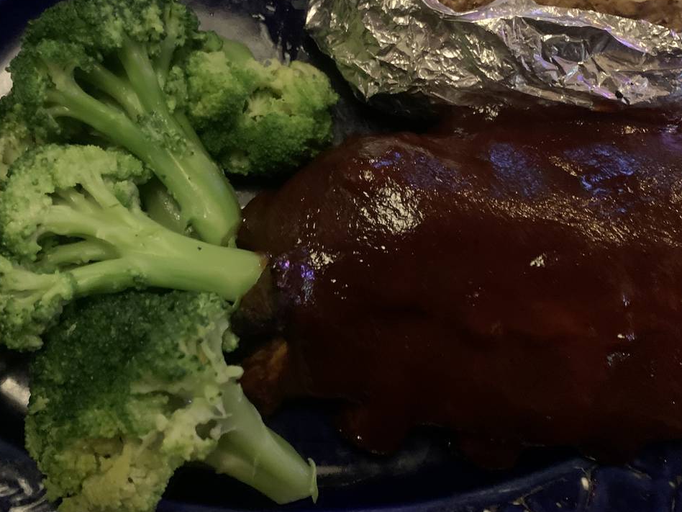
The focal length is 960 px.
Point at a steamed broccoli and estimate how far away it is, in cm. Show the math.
Location: (145, 411)
Edge pixels: (32, 384), (311, 463)
Size in pixels = sqrt((311 - 32)**2 + (463 - 384)**2) = 290 px
True size ~ 7.5 cm
Depth = focal length * true size / size in pixels = 960 * 7.5 / 290 = 24.8 cm
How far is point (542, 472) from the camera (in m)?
0.276
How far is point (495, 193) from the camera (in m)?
0.245
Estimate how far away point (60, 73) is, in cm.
25.9
